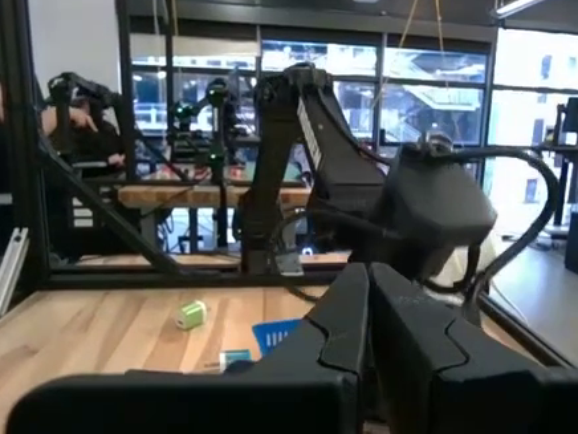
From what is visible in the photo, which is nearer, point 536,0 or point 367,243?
point 367,243

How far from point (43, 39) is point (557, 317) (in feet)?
11.980

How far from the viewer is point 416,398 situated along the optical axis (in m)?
0.067

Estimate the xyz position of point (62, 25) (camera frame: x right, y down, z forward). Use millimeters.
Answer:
(-1441, -1229, 2903)

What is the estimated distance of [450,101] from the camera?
167.79 inches

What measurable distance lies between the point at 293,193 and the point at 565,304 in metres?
2.056

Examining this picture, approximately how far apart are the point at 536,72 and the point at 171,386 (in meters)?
5.093

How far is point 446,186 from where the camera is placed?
259 mm

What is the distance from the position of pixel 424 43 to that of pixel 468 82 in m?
0.607

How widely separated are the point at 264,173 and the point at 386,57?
3.947 meters

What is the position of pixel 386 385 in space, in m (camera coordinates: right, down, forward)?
(0.020, 0.034, 0.086)

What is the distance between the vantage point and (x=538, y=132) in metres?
4.286

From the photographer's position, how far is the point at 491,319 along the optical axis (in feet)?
2.104

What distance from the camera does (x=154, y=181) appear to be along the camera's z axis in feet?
6.355

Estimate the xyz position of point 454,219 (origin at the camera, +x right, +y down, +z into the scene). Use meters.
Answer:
(0.096, 0.001, 0.243)

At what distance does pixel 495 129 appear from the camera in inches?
169.49

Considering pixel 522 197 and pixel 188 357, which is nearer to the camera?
pixel 188 357

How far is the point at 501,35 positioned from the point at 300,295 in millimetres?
4450

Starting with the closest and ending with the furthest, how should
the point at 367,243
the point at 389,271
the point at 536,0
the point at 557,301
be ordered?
1. the point at 389,271
2. the point at 367,243
3. the point at 557,301
4. the point at 536,0

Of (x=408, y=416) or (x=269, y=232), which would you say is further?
(x=269, y=232)

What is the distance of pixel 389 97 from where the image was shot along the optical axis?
4.239 m

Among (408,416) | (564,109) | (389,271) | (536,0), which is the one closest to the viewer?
(408,416)

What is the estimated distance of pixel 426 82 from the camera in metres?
4.214
